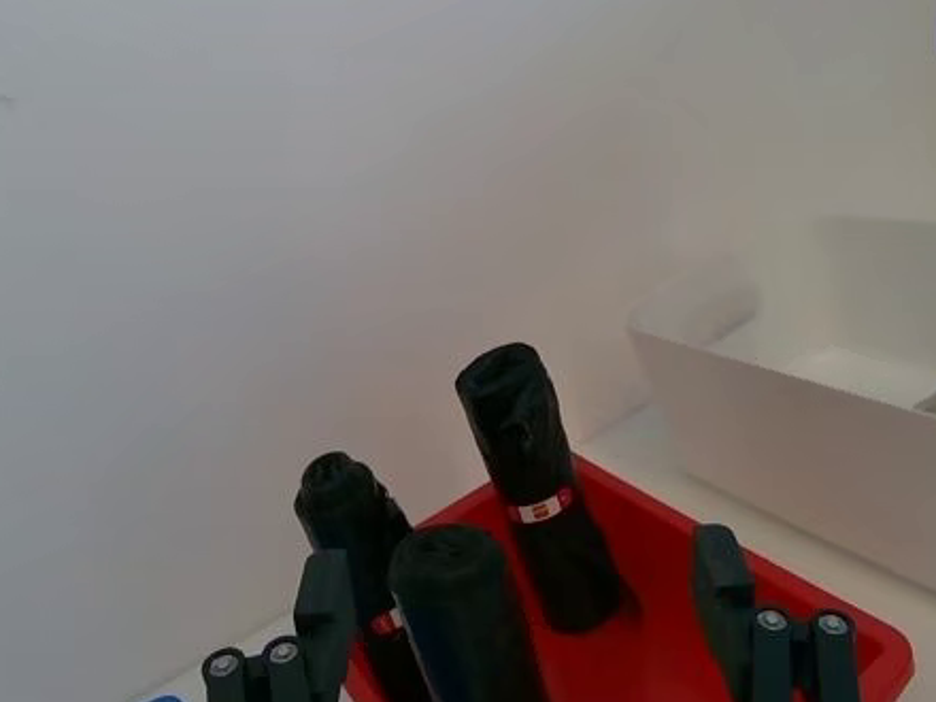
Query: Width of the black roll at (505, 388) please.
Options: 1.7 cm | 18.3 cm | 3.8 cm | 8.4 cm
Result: 3.8 cm
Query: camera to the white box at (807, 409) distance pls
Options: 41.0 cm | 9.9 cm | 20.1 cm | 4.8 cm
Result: 41.0 cm
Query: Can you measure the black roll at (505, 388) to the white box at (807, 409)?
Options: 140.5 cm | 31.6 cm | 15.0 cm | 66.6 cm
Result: 15.0 cm
